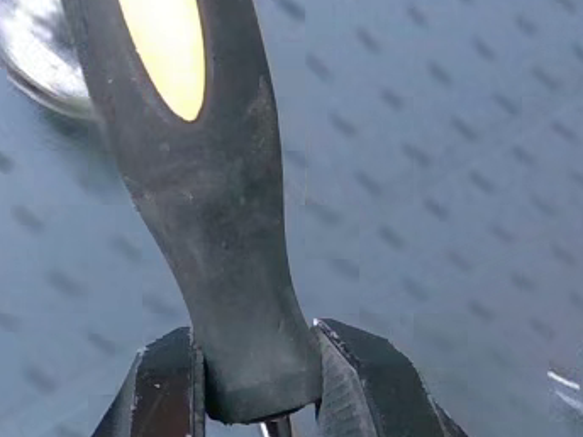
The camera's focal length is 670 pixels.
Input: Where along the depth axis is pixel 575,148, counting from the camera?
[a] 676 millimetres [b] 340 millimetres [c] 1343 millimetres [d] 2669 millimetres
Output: b
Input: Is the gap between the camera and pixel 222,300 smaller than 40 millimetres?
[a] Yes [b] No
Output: b
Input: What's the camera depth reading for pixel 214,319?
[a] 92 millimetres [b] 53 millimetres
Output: a
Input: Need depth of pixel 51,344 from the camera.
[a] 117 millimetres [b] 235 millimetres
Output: b
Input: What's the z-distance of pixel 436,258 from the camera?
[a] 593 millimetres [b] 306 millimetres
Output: b
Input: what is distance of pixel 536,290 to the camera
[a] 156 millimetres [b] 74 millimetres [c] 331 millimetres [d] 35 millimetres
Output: c
